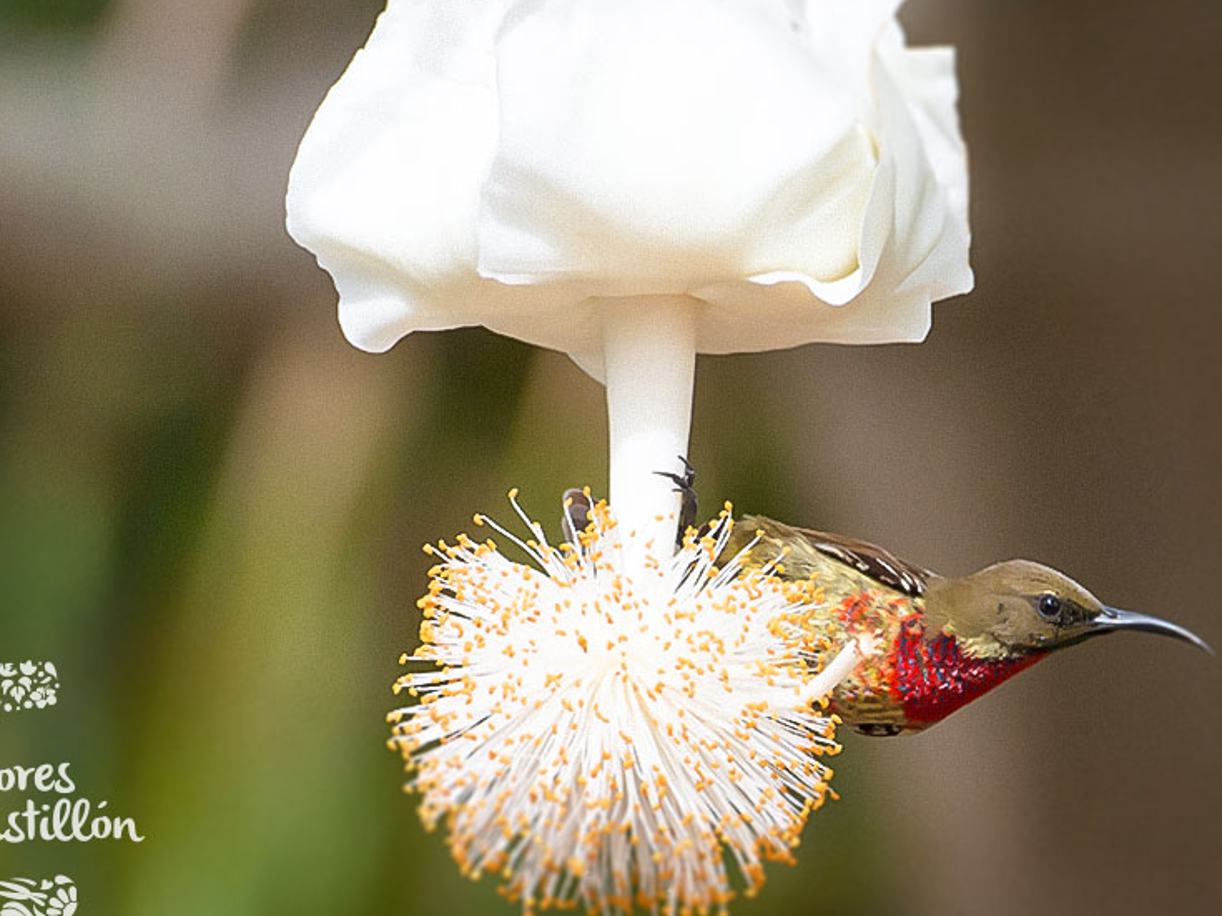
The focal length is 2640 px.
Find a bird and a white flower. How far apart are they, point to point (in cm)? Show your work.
Bird: pixel (913, 620), depth ≈ 49.5 cm
White flower: pixel (642, 140), depth ≈ 45.2 cm
Offset across the image ≈ 9.9 cm
Depth offset = 49.5 - 45.2 = 4.3 cm
Distance = √(offset across the image² + depth offset²) = √(9.9² + 4.3²) = 10.8 cm
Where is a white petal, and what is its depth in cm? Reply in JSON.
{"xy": [662, 113], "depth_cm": 45.3}
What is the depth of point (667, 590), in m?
0.485
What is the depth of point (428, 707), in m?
0.498
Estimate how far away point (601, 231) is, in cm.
45.7
